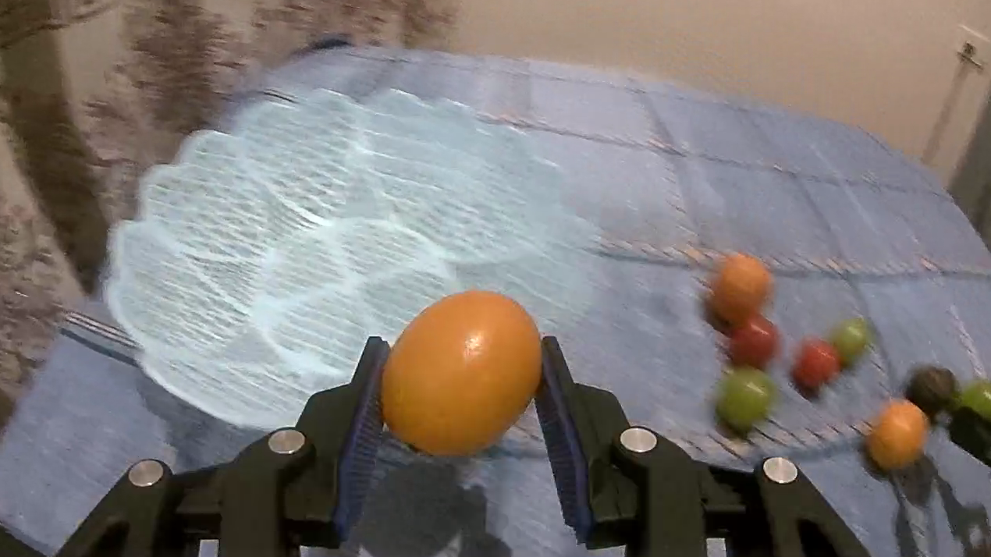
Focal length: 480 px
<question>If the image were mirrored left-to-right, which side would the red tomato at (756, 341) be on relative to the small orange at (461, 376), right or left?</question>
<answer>left</answer>
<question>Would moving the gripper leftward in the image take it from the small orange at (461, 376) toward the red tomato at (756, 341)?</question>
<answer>no</answer>
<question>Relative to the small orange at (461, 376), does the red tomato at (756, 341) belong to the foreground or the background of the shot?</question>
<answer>the background</answer>
